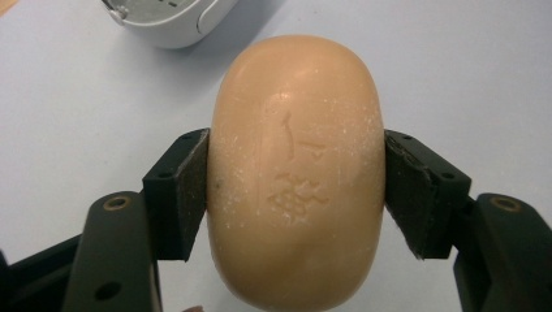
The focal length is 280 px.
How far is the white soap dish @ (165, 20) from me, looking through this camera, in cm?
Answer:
16.6cm
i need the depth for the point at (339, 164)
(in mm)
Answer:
83mm
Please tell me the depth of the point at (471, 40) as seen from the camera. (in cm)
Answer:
21.5cm
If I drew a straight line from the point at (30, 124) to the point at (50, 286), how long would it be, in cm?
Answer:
20.0cm
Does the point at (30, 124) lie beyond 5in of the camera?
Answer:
Yes
